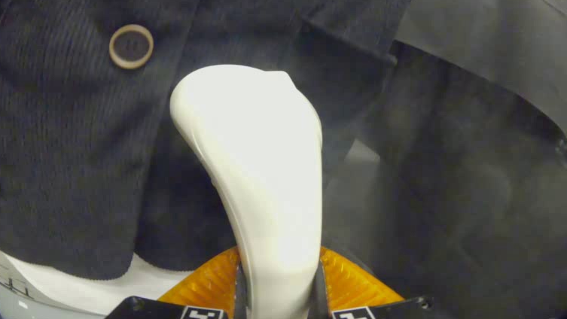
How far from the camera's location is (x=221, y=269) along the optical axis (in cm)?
10.3

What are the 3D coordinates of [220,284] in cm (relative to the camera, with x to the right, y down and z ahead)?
(-2.8, 6.3, 9.1)

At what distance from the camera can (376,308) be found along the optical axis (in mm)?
63

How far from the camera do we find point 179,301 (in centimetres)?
7.3

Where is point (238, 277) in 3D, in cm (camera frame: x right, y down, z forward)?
(-2.1, 6.2, 9.8)

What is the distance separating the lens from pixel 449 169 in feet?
1.44

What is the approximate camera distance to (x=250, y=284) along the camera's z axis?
0.10 m

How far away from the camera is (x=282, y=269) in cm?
9.5

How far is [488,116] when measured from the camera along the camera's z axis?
14.15 inches

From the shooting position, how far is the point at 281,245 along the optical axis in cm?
9.8

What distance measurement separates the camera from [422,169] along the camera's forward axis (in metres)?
0.49
